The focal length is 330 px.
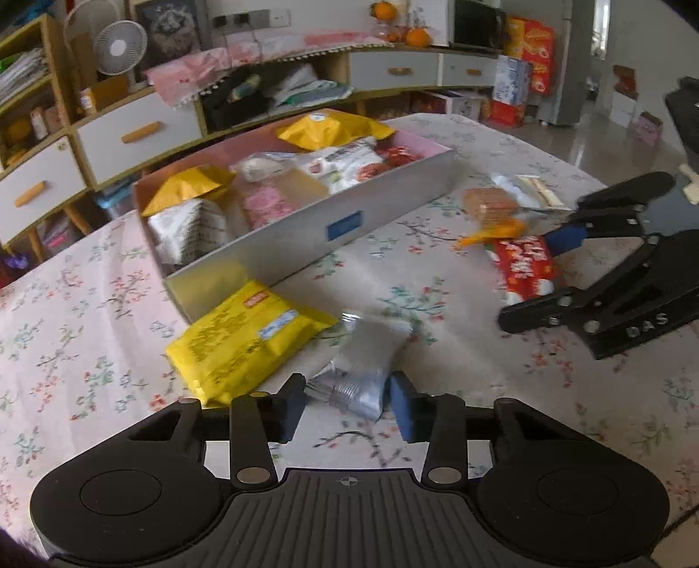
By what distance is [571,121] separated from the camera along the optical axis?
1577 millimetres

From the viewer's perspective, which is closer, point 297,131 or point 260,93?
point 297,131

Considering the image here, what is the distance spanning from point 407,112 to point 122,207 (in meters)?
1.328

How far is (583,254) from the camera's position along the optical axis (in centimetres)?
23.0

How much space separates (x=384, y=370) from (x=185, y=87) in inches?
38.07

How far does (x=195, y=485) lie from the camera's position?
0.053 meters

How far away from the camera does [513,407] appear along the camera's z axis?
0.086 meters

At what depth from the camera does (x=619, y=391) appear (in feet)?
0.465

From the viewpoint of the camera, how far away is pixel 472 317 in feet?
0.619

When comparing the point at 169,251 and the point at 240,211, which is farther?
the point at 240,211

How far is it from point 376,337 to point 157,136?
3.126 feet

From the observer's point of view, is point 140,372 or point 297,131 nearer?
point 140,372

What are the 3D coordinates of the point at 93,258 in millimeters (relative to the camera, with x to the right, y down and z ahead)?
(-265, -44, 256)

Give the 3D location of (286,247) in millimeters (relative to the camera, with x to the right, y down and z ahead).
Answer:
(-41, -35, 204)

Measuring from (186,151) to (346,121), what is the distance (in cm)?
82.9

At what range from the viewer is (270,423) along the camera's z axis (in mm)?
95

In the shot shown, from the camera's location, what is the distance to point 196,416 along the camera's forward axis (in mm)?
82

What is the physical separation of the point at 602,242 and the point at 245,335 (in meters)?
0.317

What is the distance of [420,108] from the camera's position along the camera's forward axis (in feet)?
4.650

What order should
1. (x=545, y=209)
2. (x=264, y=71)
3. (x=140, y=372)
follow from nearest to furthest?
(x=140, y=372) → (x=545, y=209) → (x=264, y=71)

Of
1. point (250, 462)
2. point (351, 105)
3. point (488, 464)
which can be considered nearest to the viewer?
point (250, 462)

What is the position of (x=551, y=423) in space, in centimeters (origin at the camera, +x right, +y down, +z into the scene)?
(5.5, 3.4, 7.3)

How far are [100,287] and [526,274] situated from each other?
1.088 feet
